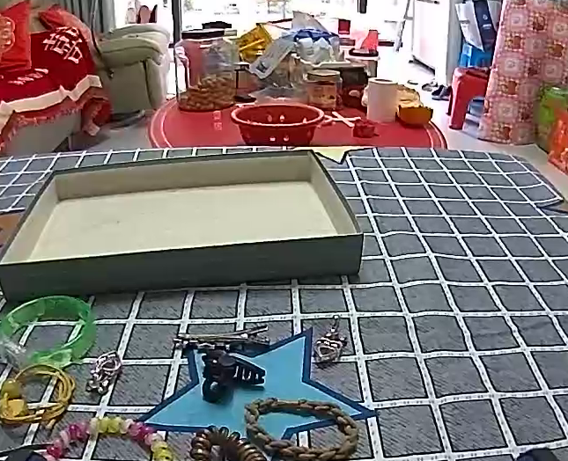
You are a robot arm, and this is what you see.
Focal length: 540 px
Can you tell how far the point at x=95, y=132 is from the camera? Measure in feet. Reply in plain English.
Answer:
8.3 ft from the camera.
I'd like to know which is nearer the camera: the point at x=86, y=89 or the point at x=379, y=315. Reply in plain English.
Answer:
The point at x=379, y=315 is closer.
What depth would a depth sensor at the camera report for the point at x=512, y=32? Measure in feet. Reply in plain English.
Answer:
The camera is 8.0 ft from the point at x=512, y=32.
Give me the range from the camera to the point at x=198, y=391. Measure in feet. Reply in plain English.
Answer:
1.0 ft, roughly.
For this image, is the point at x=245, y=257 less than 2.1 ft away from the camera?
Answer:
yes
